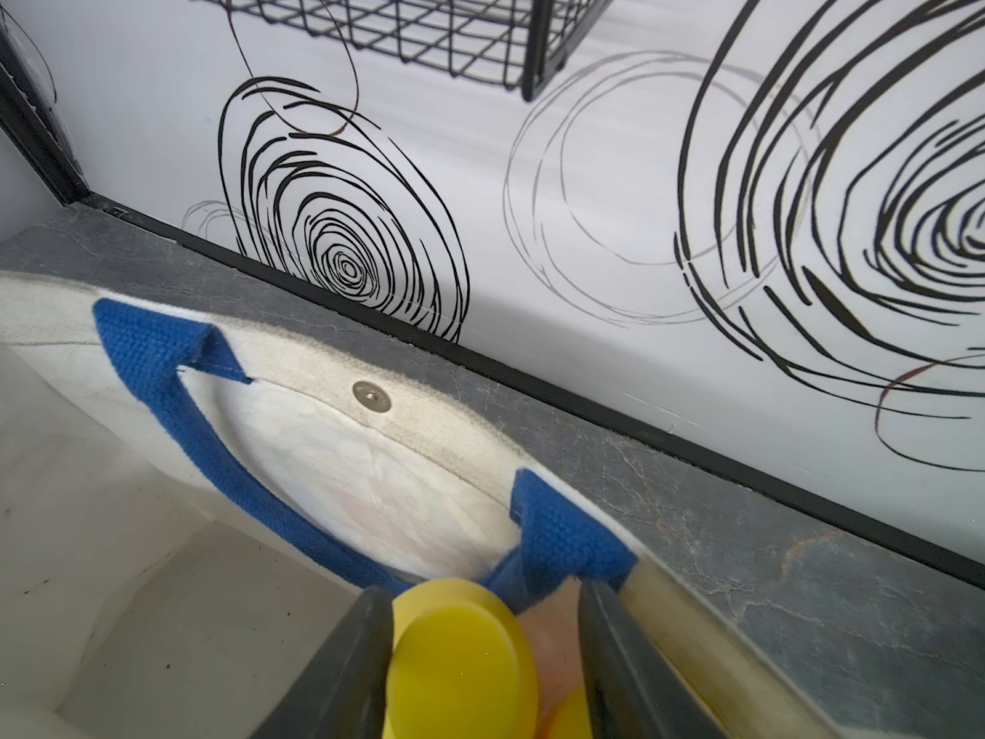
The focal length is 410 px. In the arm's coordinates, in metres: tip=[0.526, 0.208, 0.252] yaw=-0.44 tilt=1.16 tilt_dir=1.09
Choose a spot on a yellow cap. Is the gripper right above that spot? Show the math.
Yellow cap: at (462, 681)
Where the gripper would land: (488, 603)
Offset right in the picture: about -0.005 m
Offset up in the picture: about -0.015 m
Picture right, in the arm's axes = (cos(yaw), sin(yaw)) = (cos(-0.44), sin(-0.44)) = (0.905, -0.426)
Picture up, in the arm's axes = (-sin(yaw), cos(yaw)) = (0.426, 0.905)
Move = offset right * picture right + offset up * picture up = -0.005 * (0.905, -0.426) + (-0.015) * (0.426, 0.905) = (-0.011, -0.011) m
Goal = tip + move = (0.526, 0.208) + (-0.011, -0.011) = (0.515, 0.197) m
Length of the move = sqrt((-0.011)^2 + (-0.011)^2) = 0.016 m
Lined up (within 0.02 m)? 0.016 < 0.02, so yes
